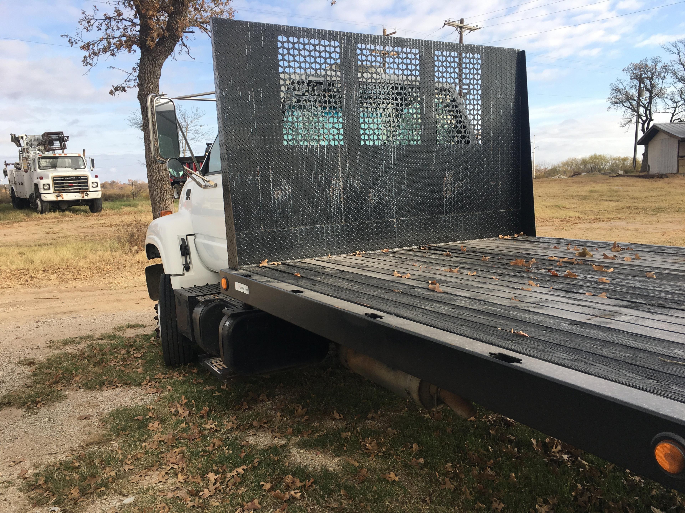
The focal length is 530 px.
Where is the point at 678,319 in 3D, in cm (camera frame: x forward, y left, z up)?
(213, -134, -25)

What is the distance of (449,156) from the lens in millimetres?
4684

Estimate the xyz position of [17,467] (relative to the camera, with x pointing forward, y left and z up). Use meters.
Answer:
(3.76, 2.30, -1.49)

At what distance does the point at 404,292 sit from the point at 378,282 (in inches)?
13.3

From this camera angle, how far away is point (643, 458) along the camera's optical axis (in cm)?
130

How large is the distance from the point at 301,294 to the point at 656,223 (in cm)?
1901

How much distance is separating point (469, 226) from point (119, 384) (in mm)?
3705

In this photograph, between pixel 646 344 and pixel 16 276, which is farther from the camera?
pixel 16 276

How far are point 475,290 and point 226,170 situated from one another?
1.99 metres

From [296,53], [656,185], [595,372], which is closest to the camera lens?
[595,372]

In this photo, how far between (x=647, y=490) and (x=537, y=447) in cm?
70

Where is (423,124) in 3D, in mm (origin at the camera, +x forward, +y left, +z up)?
(4535, -692, 1125)

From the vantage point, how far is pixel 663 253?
12.8 ft

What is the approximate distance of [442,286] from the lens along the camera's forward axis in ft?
9.45

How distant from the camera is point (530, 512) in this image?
3025 mm

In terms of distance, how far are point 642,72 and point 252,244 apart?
189 ft

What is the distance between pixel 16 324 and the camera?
26.1 feet

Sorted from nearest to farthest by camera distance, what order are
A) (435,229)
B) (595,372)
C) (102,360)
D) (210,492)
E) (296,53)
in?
(595,372) → (210,492) → (296,53) → (435,229) → (102,360)

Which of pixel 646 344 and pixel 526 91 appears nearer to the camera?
pixel 646 344

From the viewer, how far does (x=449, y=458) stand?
3.60 metres

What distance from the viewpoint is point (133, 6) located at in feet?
44.0

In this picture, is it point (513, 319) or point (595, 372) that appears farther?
point (513, 319)

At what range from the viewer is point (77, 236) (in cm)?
1870
